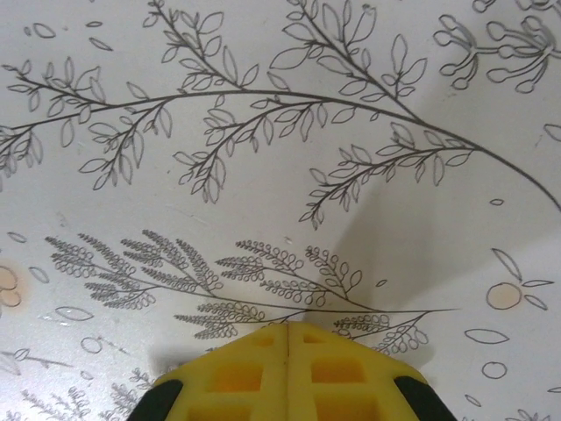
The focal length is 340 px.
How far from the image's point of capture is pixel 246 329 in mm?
97

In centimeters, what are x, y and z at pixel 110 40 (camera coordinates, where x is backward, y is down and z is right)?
(-8.0, -4.0, -4.1)

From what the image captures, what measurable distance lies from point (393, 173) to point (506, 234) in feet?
0.106

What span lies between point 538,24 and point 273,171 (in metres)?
0.065

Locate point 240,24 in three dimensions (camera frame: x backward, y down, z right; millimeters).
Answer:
(-77, -42, -10)

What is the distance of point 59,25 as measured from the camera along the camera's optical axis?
8.0 centimetres

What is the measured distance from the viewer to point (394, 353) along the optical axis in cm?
9.5

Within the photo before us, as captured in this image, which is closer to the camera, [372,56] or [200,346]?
[372,56]

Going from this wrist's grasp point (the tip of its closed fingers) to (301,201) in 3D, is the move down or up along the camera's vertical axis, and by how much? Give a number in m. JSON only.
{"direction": "up", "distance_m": 0.038}

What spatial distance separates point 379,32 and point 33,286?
0.379 ft

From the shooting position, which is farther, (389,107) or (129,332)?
(129,332)

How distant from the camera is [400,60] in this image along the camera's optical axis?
7.6 centimetres

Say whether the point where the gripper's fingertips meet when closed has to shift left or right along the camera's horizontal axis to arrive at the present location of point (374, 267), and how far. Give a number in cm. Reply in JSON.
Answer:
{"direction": "right", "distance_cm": 2.3}

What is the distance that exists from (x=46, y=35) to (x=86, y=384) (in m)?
0.101

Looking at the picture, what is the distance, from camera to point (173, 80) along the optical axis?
0.266ft

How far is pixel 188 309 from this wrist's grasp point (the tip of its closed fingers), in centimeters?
2.9

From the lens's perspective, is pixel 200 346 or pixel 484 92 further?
pixel 200 346

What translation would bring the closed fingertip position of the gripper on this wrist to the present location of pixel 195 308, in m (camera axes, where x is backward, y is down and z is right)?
(-0.003, -0.008, -0.026)

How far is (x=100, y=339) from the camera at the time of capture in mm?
102

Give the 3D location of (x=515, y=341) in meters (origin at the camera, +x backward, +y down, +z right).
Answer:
(-0.091, 0.035, 0.063)

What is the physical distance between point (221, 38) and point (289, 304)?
0.069m

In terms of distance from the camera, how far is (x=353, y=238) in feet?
0.287

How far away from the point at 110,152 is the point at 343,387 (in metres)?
0.076

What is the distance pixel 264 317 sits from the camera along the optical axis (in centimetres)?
9.6

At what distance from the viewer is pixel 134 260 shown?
94 mm
